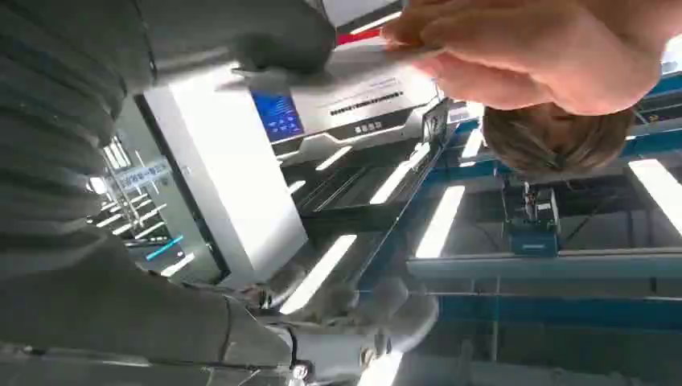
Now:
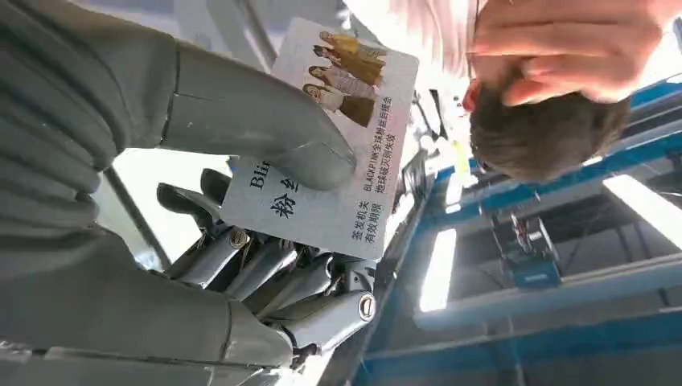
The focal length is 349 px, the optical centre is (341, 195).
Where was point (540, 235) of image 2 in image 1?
[549, 206]
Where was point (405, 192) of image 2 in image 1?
[422, 140]
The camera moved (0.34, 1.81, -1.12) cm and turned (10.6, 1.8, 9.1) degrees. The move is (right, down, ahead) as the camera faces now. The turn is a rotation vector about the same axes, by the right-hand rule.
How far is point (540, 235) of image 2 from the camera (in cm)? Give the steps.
In image 1: (549, 206)
Lens distortion: small
Without the rotation = (549, 206) rotated by (-10.6, -1.8, -9.1) degrees = (541, 238)
Shift in y = 238 - 235 = 3 px, too small to triangulate
Estimated depth ≈ 187.8 cm
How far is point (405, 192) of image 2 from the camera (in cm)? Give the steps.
In image 1: (422, 140)
Lens distortion: small
Without the rotation = (422, 140) rotated by (-10.6, -1.8, -9.1) degrees = (405, 194)
Shift in y = 194 - 192 = 2 px, too small to triangulate
Estimated depth ≈ 451.3 cm
